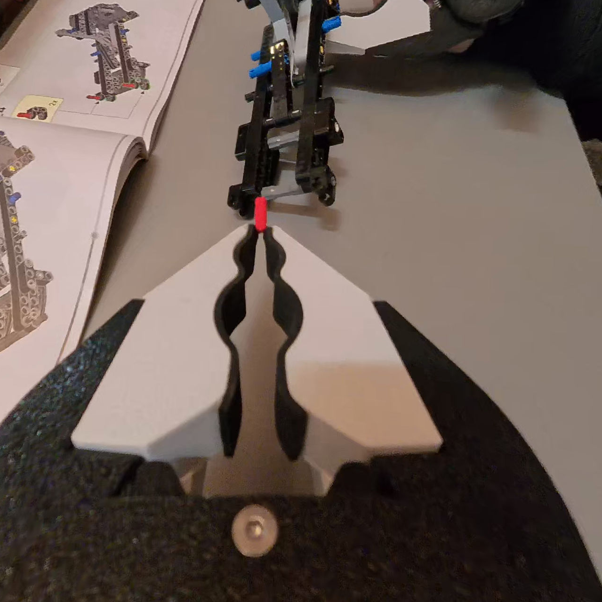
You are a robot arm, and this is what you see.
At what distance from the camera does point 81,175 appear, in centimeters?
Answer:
The camera is 17.6 centimeters from point 81,175.
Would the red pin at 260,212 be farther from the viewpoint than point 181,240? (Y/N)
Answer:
N
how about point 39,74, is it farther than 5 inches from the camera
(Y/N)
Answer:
Y
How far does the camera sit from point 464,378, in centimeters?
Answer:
It's about 8.3 centimeters away.
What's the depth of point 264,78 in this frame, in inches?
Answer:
About 8.3 inches from the camera.
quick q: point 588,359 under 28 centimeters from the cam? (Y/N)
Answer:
Y
